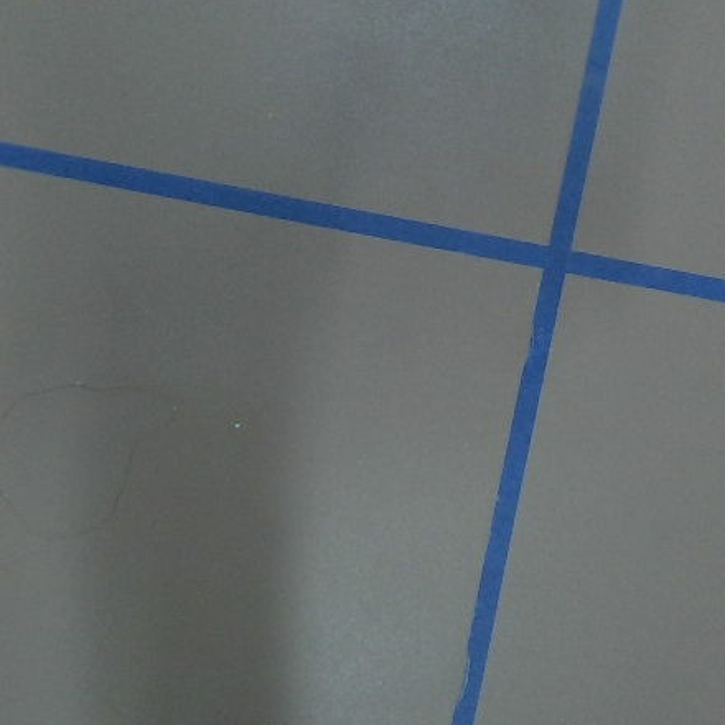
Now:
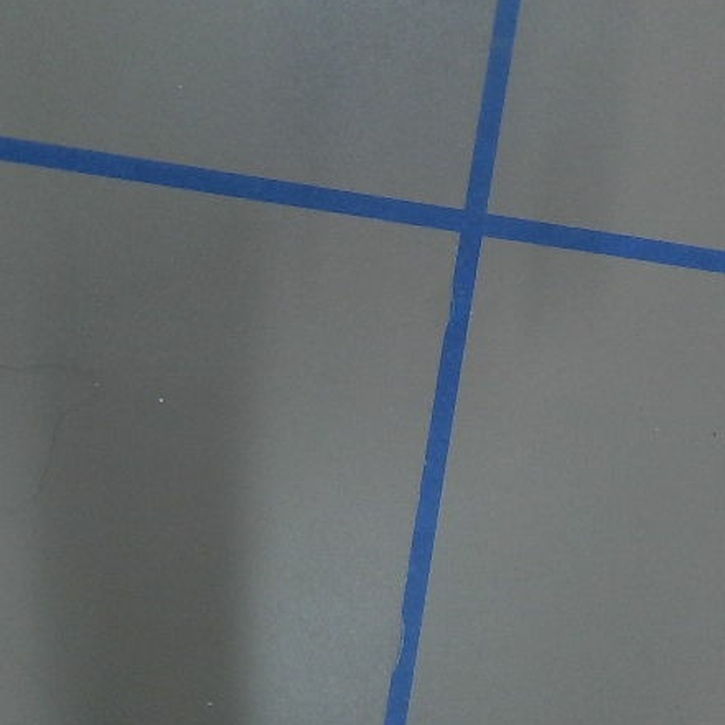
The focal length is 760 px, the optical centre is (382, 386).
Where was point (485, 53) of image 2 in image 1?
[576, 89]
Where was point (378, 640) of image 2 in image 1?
[442, 674]
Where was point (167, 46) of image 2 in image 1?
[258, 74]
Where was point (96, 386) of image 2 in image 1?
[174, 409]
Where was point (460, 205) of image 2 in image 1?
[545, 241]
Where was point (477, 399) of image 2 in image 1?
[552, 437]
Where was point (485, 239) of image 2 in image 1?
[568, 276]
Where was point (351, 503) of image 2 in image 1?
[421, 536]
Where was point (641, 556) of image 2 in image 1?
[712, 601]
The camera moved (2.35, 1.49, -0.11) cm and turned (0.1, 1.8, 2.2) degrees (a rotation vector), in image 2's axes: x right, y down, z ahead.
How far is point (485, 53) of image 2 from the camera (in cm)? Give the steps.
In image 1: (576, 89)
Lens distortion: small
Corrected for the turn = (576, 89) rotated by (-0.1, -1.8, -2.2) degrees = (539, 86)
Disparity in x = 539 - 485 = 54 px
Pixels from centre = 539 - 382 = 157 px
Depth = (focal length * move right - pixels from centre * move ahead) / disparity = (760 * 2.35 - 157 * (-0.11)) / 54 = (1786 - (-17.27)) / 54 = 1803.27 / 54 = 33.4 cm
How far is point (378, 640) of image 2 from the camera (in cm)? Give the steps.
In image 1: (442, 674)
Lens distortion: small
Corrected for the turn = (442, 674) rotated by (-0.1, -1.8, -2.2) degrees = (429, 673)
Disparity in x = 429 - 378 = 51 px
Pixels from centre = 429 - 382 = 47 px
Depth = (focal length * move right - pixels from centre * move ahead) / disparity = (760 * 2.35 - 47 * (-0.11)) / 51 = (1786 - (-5.17)) / 51 = 1791.17 / 51 = 35.1 cm
